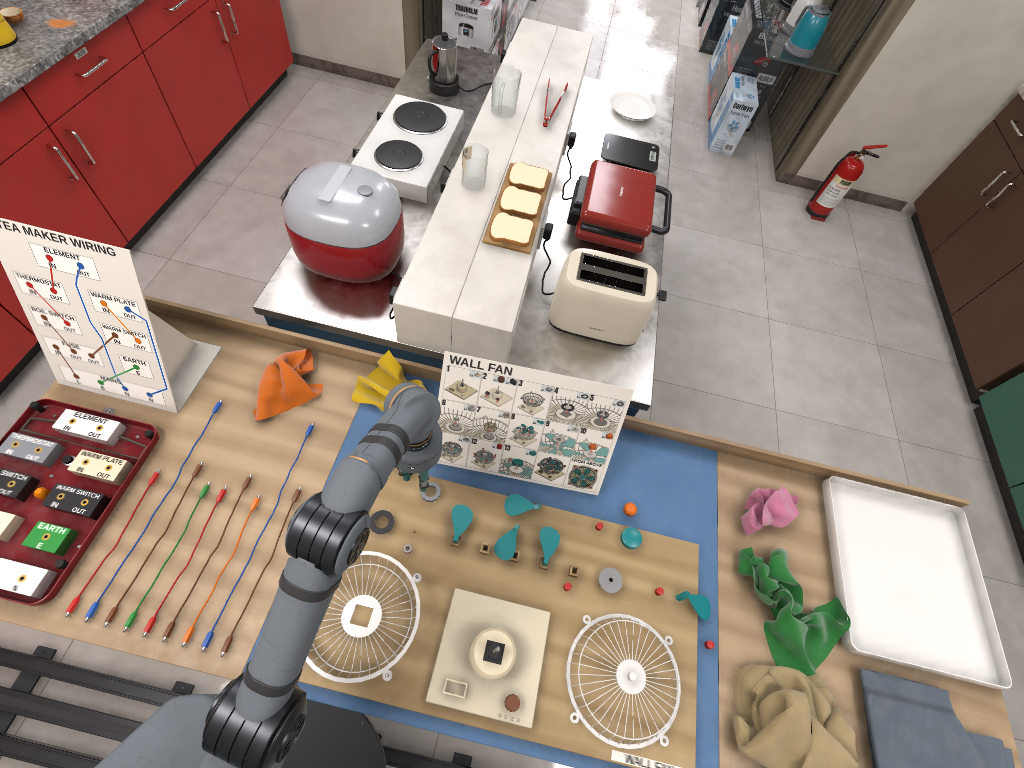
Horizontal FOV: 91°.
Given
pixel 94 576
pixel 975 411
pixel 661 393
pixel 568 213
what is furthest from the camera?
pixel 975 411

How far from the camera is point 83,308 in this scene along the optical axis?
3.515 feet

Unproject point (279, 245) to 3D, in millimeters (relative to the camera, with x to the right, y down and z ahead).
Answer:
(-1221, -727, 2664)

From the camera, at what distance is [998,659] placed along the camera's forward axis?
114.0cm

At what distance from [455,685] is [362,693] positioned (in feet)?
0.581

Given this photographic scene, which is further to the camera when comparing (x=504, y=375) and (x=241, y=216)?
(x=241, y=216)

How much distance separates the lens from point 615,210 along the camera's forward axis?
1.590m

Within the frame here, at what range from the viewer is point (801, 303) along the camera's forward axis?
114.64 inches

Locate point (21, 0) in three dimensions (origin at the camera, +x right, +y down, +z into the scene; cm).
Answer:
(-193.8, -151.5, 200.5)

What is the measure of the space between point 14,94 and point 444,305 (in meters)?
1.866

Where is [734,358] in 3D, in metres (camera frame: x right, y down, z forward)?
(1.157, -0.133, 2.638)

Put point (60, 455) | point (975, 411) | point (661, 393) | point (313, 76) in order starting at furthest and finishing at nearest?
point (313, 76) → point (975, 411) → point (661, 393) → point (60, 455)

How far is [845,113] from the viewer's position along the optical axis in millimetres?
3080

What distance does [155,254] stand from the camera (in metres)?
2.535

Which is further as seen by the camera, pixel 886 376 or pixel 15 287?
pixel 886 376

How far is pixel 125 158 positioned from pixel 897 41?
394.2 cm

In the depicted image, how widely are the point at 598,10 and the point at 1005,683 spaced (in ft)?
17.396

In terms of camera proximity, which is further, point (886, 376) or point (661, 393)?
point (886, 376)

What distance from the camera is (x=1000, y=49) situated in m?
2.675

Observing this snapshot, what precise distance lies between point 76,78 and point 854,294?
3.928 meters

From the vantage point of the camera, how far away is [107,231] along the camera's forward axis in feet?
7.528

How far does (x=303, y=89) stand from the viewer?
3.404 metres

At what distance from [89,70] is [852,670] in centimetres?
316.5
